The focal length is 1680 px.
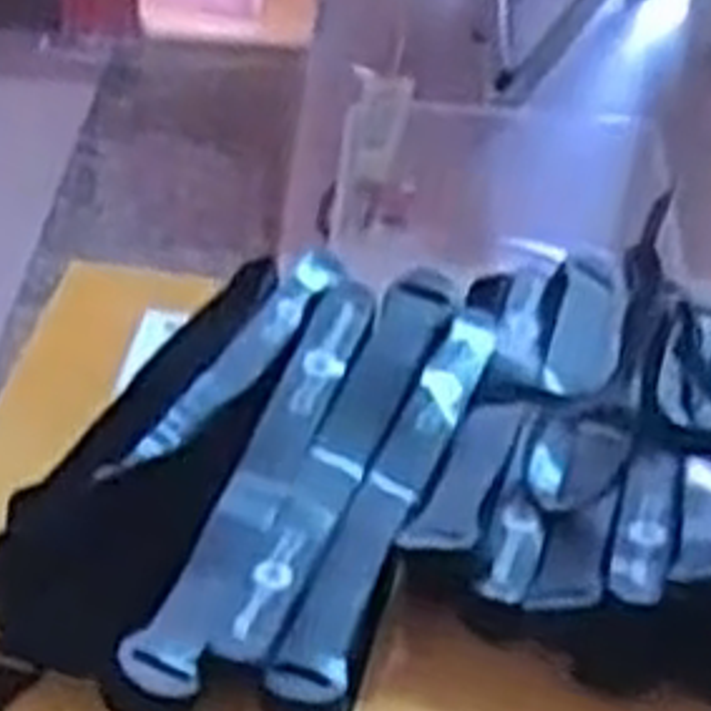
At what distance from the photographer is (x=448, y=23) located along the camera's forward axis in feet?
6.96

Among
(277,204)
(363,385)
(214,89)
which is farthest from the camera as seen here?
(214,89)

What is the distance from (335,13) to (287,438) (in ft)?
5.18

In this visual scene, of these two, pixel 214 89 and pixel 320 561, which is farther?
pixel 214 89

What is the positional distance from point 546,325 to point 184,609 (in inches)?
8.69

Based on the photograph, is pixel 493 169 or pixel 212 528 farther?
pixel 493 169

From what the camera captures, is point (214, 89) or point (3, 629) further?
point (214, 89)

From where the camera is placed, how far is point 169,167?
184.2 cm

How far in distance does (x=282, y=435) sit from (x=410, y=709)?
10.8cm

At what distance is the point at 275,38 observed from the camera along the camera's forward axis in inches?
80.72

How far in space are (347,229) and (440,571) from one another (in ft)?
3.76

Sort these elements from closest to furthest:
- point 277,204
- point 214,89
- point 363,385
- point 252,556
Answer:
point 252,556 → point 363,385 → point 277,204 → point 214,89

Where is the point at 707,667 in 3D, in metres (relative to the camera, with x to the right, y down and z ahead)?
(0.118, 0.105, 0.565)

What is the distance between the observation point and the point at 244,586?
1.777ft

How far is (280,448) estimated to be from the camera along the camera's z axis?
1.942ft

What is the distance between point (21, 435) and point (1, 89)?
134.1 cm

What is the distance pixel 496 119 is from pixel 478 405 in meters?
1.30

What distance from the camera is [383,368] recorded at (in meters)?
0.62

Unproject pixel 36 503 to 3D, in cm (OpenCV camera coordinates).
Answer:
(-11.6, 5.3, 60.0)

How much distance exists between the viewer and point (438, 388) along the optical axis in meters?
0.64

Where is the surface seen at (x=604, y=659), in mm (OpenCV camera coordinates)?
(85, 104, 573)

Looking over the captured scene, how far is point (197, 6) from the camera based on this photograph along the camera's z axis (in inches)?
76.85

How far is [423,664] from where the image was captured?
0.57 metres
